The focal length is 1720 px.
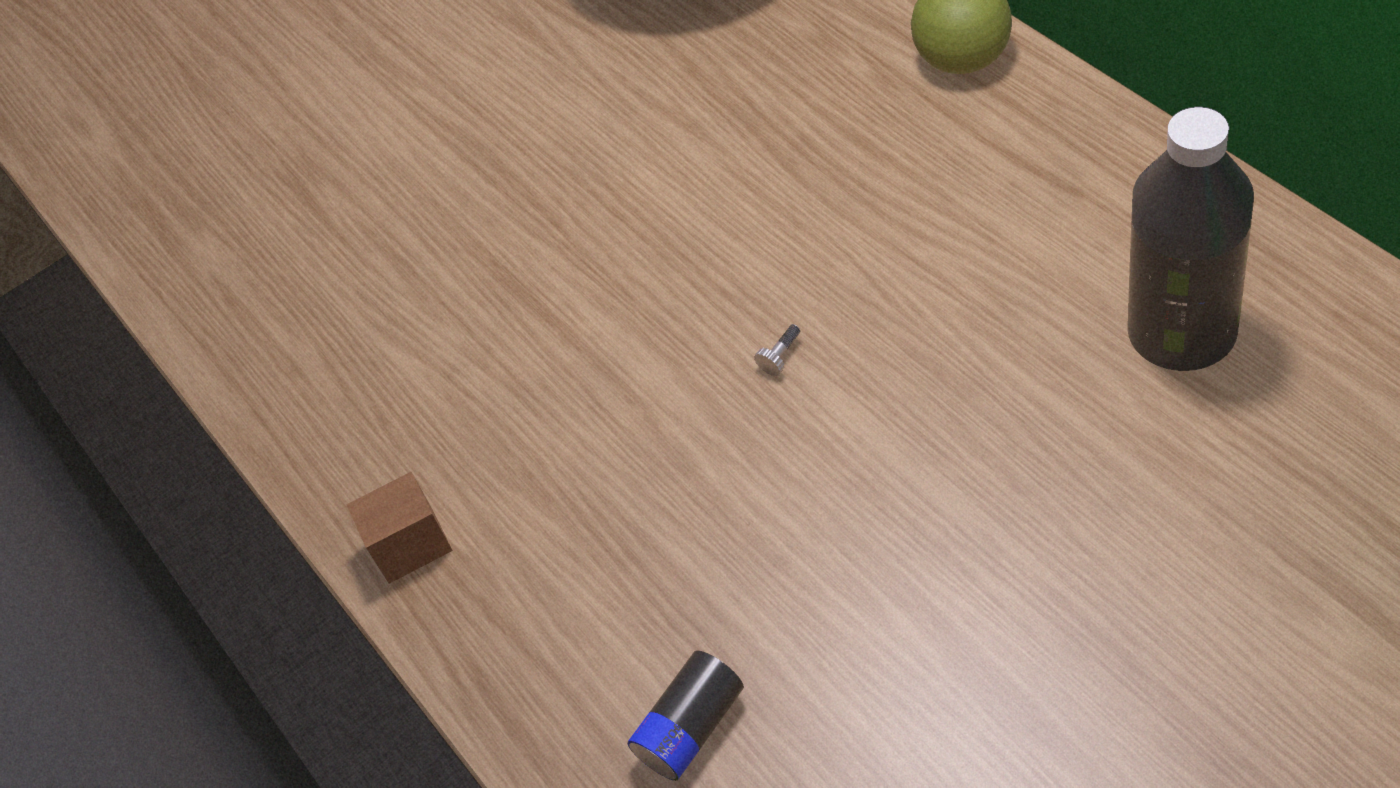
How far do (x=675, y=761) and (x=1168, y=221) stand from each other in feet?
1.257

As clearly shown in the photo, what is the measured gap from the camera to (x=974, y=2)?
1128 millimetres

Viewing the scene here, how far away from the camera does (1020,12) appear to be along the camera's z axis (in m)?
1.786

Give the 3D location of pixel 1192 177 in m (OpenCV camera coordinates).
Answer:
(0.256, -0.113, 0.895)

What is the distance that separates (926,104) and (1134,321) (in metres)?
0.247

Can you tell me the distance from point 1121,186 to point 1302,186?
22.50 inches

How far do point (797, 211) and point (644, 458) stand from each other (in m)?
0.209

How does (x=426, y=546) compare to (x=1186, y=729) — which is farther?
(x=426, y=546)

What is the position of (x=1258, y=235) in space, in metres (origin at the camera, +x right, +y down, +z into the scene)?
(0.340, -0.097, 1.049)

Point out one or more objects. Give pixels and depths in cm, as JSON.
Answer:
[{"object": "battery", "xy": [685, 715], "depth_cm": 89.2}, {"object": "bottle", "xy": [1189, 247], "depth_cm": 91.4}]

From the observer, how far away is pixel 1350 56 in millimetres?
1426

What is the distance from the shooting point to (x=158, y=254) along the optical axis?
3.965ft

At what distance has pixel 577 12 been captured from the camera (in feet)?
4.208

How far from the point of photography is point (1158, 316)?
970 millimetres

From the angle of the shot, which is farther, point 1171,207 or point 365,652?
point 365,652

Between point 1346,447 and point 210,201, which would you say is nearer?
point 1346,447

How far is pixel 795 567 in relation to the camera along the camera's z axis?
96.9 centimetres

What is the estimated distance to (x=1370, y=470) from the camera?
0.941 meters
